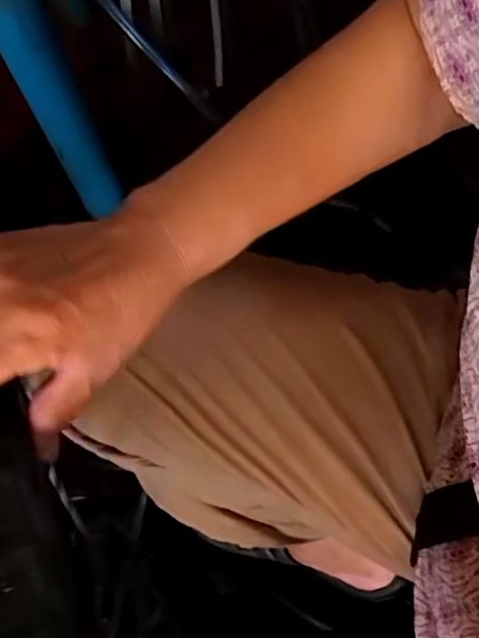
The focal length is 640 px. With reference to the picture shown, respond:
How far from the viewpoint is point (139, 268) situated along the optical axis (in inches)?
12.45

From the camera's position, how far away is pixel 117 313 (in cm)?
30.8

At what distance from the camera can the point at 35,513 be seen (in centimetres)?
30.2

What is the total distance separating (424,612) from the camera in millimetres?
366

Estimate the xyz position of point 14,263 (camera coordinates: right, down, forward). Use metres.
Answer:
(-0.098, -0.023, 0.299)

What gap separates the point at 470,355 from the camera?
272 millimetres

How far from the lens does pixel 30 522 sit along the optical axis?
29.9 centimetres

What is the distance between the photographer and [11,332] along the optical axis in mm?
281

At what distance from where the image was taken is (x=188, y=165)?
1.143 feet

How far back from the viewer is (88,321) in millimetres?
300
